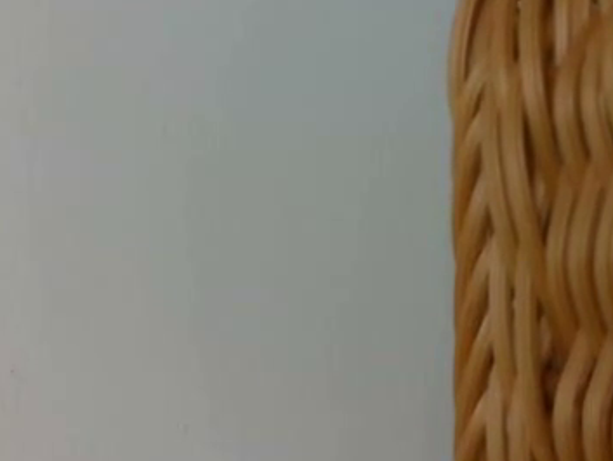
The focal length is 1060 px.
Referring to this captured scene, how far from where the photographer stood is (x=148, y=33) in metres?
0.261

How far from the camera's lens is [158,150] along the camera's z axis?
0.260 meters

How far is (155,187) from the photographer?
258 millimetres

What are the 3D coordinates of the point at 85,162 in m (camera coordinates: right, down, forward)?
(-0.051, -0.016, 0.251)

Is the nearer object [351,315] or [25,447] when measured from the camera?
[25,447]

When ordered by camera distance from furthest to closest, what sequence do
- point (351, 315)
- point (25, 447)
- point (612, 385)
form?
1. point (351, 315)
2. point (25, 447)
3. point (612, 385)

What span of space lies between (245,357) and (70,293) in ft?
0.155

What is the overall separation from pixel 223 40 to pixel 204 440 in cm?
10.0

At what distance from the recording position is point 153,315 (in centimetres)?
25.6

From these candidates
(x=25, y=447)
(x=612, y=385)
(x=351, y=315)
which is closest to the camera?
(x=612, y=385)

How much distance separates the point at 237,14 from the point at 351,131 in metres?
0.043

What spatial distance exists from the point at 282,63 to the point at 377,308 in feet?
0.230

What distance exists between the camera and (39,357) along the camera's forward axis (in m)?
0.242

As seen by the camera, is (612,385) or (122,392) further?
(122,392)

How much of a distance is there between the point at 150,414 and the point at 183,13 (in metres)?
0.098

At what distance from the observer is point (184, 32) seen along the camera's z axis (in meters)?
0.265

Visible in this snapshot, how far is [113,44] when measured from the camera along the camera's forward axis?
0.256 meters

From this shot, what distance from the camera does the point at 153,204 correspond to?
10.15 inches

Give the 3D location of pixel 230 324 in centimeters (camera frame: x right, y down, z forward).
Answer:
(-1.9, 2.3, 26.6)

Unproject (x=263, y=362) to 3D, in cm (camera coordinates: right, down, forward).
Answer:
(-1.1, 3.3, 26.9)

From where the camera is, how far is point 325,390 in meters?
0.278

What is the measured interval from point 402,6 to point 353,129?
0.129 feet
